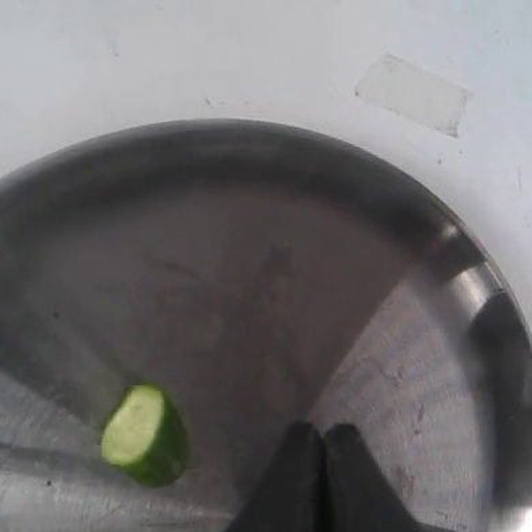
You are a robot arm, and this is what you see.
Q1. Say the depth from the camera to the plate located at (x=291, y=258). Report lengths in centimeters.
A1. 22.8 cm.

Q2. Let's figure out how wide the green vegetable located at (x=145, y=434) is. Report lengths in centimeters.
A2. 2.7 cm.

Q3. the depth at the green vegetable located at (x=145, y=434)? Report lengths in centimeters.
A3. 19.6 cm.

